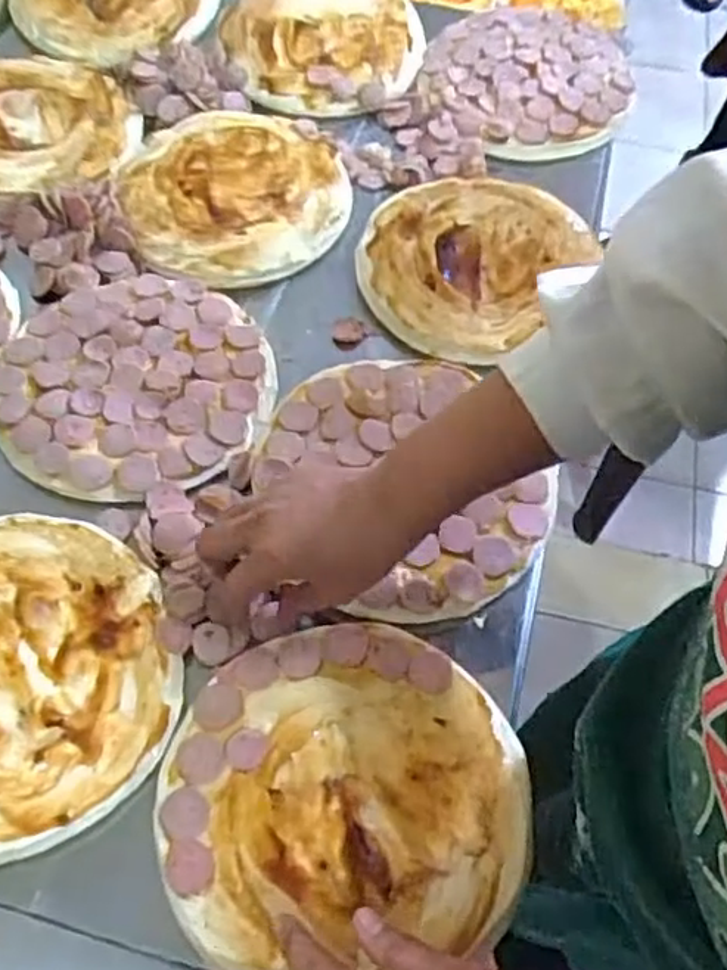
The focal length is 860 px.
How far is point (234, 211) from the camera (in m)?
0.723
